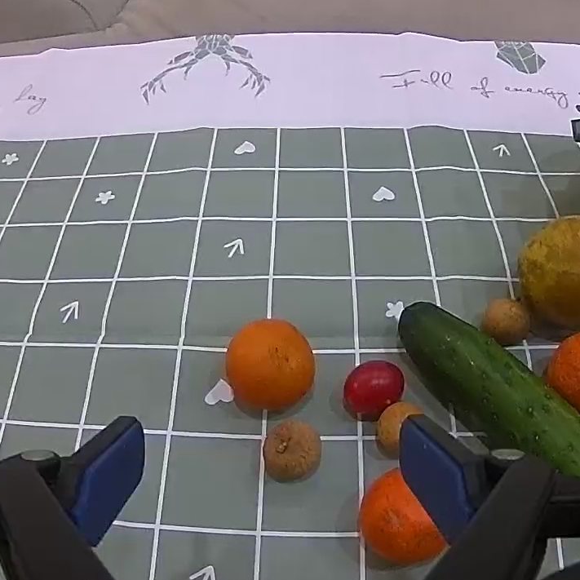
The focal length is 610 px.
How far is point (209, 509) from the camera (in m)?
0.278
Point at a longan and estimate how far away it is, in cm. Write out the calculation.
Location: (293, 449)
Endpoints: (292, 418), (292, 482)
Size in the image = 482 - 418 = 64 px
Real size ≈ 3.1 cm
Distance = focal length * real size / size in the image = 610 * 3.1 / 64 = 29.5 cm
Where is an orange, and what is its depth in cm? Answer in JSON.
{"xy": [399, 517], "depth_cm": 23.7}
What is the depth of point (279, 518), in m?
0.273
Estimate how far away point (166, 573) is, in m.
0.258
